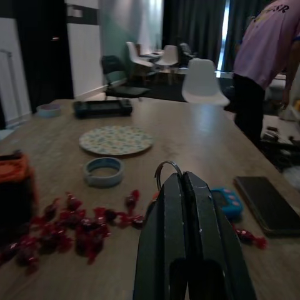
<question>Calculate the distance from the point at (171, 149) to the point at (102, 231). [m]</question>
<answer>0.289m</answer>
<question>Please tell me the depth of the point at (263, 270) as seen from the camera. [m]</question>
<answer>0.266m</answer>
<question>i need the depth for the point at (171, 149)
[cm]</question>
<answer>55.6cm</answer>
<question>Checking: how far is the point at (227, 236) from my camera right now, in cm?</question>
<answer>6.6cm</answer>
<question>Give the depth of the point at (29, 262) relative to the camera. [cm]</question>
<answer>27.0cm</answer>
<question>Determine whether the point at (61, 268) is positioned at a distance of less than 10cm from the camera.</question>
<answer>Nope</answer>
